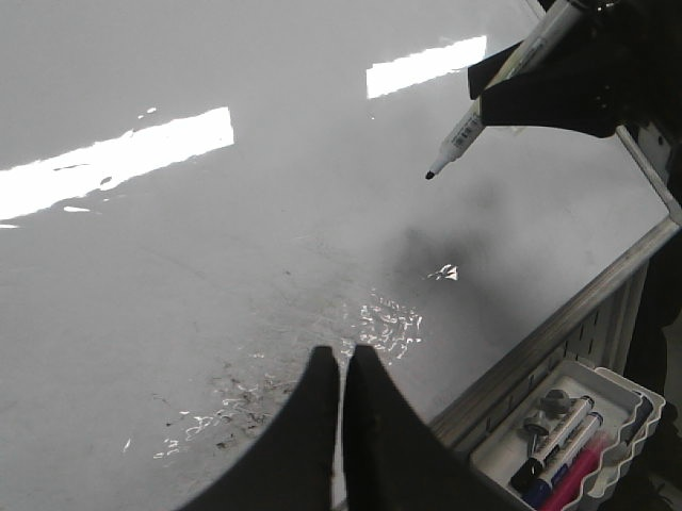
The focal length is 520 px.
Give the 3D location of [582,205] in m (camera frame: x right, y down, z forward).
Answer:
(0.227, -0.027, 0.499)

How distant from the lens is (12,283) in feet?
0.794

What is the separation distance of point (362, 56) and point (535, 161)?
19.0 centimetres

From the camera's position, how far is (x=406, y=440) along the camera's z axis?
0.253 ft

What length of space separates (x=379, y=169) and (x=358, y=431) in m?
0.309

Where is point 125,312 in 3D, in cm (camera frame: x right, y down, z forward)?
(-10.7, 3.9, 26.2)

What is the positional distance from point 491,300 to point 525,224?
0.090 m

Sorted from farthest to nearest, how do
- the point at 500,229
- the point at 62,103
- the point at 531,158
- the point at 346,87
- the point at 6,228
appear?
1. the point at 531,158
2. the point at 500,229
3. the point at 346,87
4. the point at 62,103
5. the point at 6,228

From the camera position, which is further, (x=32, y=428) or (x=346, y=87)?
(x=346, y=87)

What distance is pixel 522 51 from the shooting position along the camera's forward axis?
0.949 feet

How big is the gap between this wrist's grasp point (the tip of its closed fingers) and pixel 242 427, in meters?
0.175

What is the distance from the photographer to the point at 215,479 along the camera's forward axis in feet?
0.837

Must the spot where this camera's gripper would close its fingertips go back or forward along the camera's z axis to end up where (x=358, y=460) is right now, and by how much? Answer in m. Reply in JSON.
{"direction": "back", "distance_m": 0.032}

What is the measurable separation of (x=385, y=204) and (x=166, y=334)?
17.6 centimetres

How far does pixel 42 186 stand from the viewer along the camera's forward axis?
0.262m

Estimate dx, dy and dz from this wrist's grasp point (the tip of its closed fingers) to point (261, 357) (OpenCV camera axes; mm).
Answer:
(-44, 35, 173)

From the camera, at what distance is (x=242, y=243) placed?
0.307 m

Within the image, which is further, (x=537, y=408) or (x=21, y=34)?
(x=537, y=408)

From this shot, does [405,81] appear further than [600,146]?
No

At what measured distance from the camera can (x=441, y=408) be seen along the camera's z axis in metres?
0.336

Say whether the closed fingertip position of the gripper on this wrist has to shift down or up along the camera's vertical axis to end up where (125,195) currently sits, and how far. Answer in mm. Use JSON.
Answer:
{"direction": "up", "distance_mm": 54}

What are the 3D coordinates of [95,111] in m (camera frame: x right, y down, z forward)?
(-0.134, -0.067, 0.288)

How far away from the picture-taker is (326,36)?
401 mm

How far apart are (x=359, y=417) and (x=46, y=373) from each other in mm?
204

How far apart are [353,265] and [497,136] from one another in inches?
8.29

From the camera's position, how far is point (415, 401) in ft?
1.077

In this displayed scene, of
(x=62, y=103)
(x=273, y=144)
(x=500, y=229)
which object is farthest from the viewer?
(x=500, y=229)
